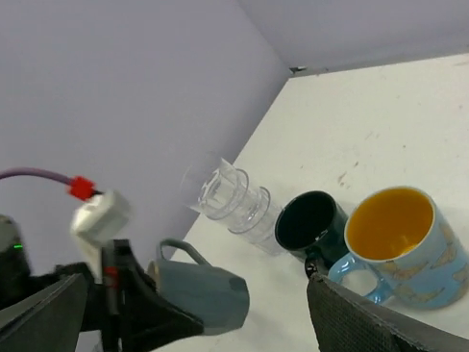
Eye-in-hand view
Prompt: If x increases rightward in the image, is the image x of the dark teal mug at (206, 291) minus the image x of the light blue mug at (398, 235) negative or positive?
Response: Negative

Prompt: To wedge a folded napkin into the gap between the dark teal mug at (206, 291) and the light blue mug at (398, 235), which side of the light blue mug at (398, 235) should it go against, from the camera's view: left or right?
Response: Left

